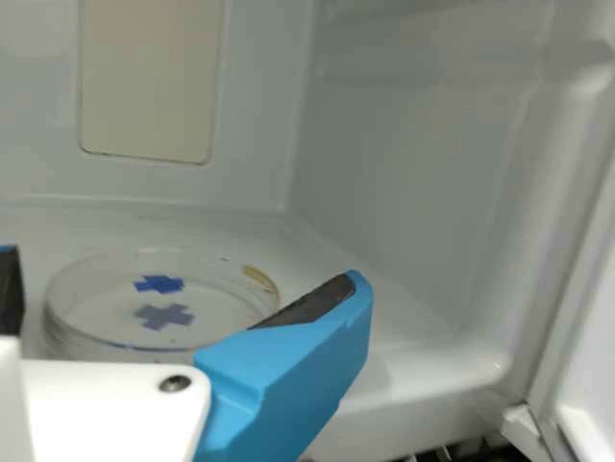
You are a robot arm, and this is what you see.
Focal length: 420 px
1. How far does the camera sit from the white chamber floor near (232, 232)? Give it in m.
0.35 m
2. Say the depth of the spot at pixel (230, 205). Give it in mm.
400 mm
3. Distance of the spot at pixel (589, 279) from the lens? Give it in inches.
7 in
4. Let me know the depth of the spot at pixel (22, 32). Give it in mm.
301 mm
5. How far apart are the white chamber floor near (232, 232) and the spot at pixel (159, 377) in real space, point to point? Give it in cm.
29 cm
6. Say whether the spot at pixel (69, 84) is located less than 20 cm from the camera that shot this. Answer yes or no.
no
